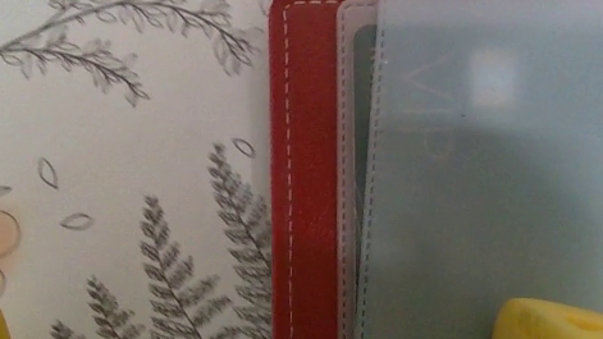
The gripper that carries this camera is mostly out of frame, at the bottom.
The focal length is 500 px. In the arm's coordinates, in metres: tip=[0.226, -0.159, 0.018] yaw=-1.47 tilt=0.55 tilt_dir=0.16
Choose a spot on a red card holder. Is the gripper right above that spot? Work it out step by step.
Red card holder: at (305, 88)
Where the gripper would land: (256, 315)
Error right in the picture ≈ 0.011 m
Error up in the picture ≈ 0.045 m
Picture right, in the arm's axes = (cos(yaw), sin(yaw)) = (cos(-1.47), sin(-1.47)) = (0.101, -0.995)
Picture up, in the arm's axes = (-sin(yaw), cos(yaw)) = (0.995, 0.101)
Move = error right · picture right + error up · picture up = 0.011 · (0.101, -0.995) + 0.045 · (0.995, 0.101) = (0.046, -0.006) m
New position = tip + move = (0.226, -0.159) + (0.046, -0.006) = (0.272, -0.165) m
Length of the move = √(0.046² + (-0.006)²) = 0.046 m
Lined up (within 0.02 m)? 0.046 ≥ 0.02, so no
